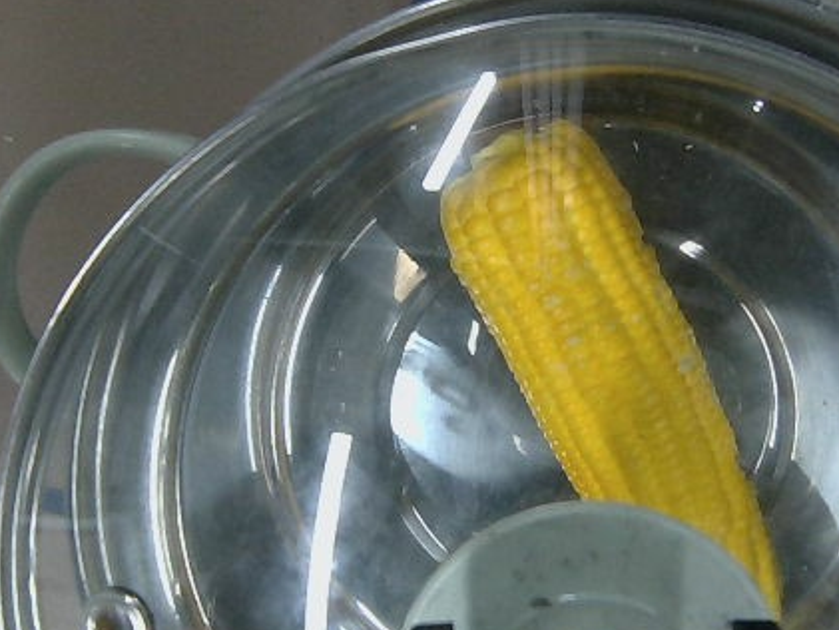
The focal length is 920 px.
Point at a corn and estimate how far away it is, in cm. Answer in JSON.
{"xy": [553, 260], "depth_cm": 23.4}
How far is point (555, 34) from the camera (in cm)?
19.0
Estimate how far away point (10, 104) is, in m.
0.322
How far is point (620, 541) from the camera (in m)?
0.161
